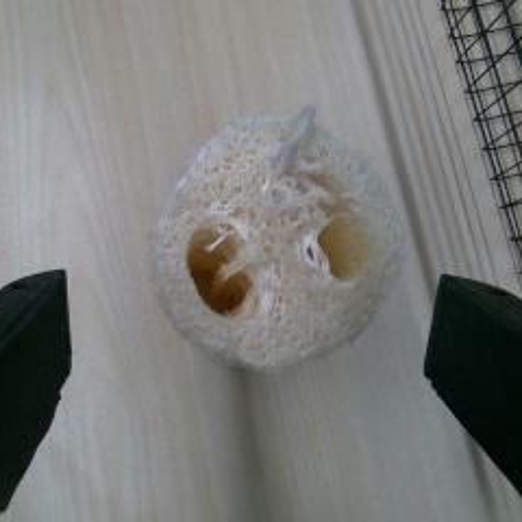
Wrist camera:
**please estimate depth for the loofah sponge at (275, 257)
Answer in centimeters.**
About 11.1 centimeters

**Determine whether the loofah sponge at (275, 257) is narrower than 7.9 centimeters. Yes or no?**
Yes

